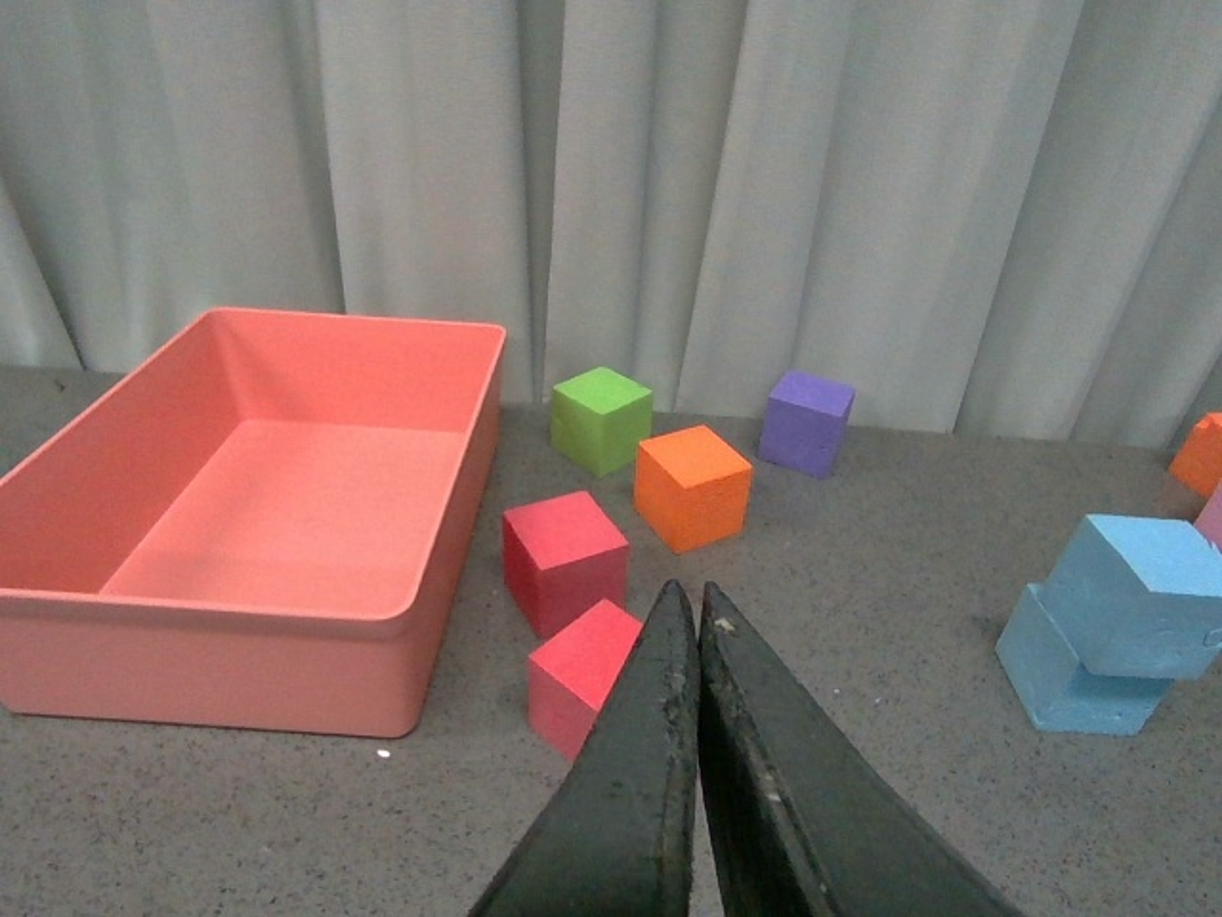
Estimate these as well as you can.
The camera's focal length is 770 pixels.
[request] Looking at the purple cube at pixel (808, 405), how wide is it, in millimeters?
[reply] 64 millimetres
